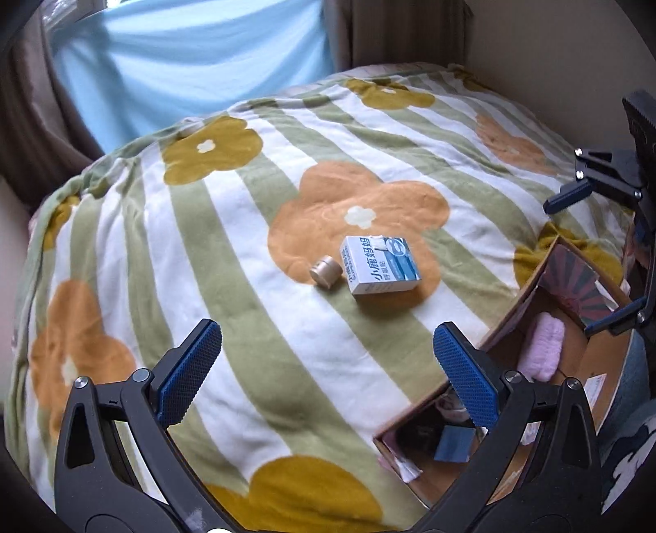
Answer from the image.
(1) How much farther into the scene does the light blue curtain at (x=184, y=69) lie than pixel (x=405, y=211)?
Options: 280mm | 146mm
Solution: 280mm
(2) How much farther into the scene does the flowered striped blanket at (x=229, y=229) lie than pixel (x=335, y=379)?
Options: 88mm | 137mm | 332mm | 213mm
Solution: 137mm
(3) How much farther into the scene does pixel (x=238, y=263) lie than pixel (x=463, y=328)?
Options: 45mm | 73mm
Solution: 73mm
(4) How much farther into the scene does the small beige round tin at (x=326, y=268) lie than pixel (x=453, y=391)?
Options: 234mm | 117mm
Solution: 117mm
(5) closer one? pixel (x=177, y=439) / pixel (x=420, y=154)
Options: pixel (x=177, y=439) | pixel (x=420, y=154)
Solution: pixel (x=177, y=439)
